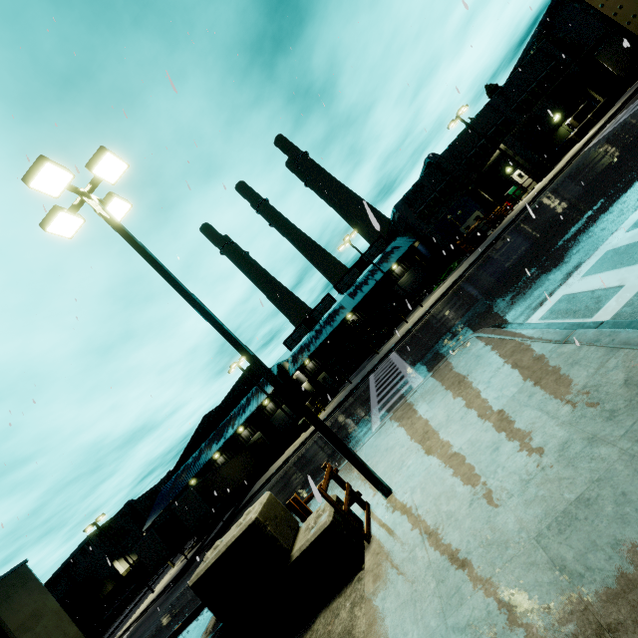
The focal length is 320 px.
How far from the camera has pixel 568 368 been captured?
4.85 metres

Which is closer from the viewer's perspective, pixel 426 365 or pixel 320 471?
pixel 426 365

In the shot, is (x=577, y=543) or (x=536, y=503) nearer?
(x=577, y=543)

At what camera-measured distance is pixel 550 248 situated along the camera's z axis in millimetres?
11461

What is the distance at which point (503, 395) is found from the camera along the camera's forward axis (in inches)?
229

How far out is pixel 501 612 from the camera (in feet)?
9.56

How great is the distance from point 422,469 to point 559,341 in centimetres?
341

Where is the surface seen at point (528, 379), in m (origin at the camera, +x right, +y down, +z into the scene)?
(3.64, 1.05, 5.53)

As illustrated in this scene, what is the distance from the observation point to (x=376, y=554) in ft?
17.3

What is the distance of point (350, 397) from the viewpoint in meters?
25.8

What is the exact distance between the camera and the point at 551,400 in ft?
15.1

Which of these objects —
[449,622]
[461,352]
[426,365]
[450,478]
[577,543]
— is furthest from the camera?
[426,365]

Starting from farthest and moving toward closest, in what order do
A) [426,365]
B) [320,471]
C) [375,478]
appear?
[320,471] > [426,365] > [375,478]

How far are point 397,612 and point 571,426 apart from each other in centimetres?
315

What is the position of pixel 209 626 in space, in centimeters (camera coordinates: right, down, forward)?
(-218, 615, 638)

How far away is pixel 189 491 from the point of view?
26.8 m

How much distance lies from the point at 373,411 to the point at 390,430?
5.39m

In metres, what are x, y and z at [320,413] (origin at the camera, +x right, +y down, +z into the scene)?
(0.16, 10.20, 34.53)

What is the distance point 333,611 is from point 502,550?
11.6ft

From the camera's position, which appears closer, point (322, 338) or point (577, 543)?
point (577, 543)

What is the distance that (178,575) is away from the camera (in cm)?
2833

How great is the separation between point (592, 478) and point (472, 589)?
66.2 inches

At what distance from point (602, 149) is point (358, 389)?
839 inches
